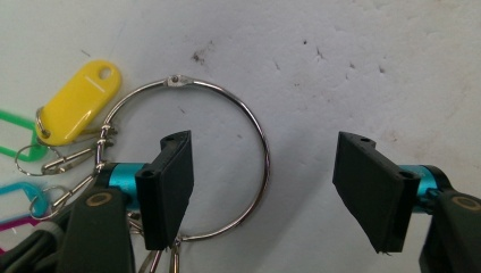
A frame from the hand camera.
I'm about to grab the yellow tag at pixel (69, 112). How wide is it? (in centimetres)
2.0 centimetres.
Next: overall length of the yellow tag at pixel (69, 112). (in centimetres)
4.9 centimetres.
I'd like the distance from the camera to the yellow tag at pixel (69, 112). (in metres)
0.117 metres.
